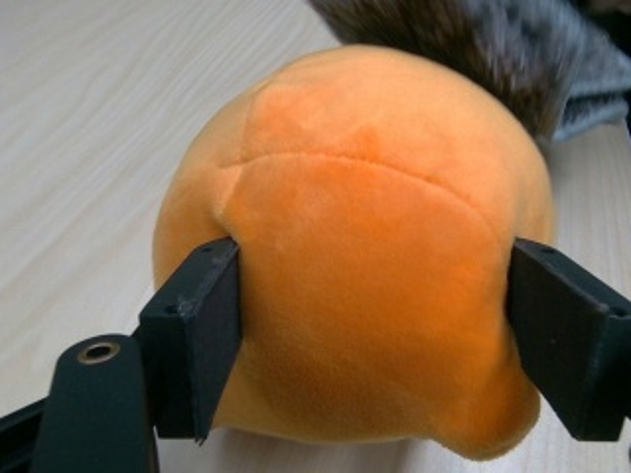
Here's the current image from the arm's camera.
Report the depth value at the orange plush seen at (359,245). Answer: 8cm
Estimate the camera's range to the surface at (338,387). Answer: 9cm
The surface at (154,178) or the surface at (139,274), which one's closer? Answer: the surface at (139,274)
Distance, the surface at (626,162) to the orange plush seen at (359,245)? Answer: 26cm
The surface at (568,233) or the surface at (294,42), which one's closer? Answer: the surface at (568,233)
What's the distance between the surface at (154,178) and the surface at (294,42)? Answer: 18cm
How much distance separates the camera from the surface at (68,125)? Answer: 28cm
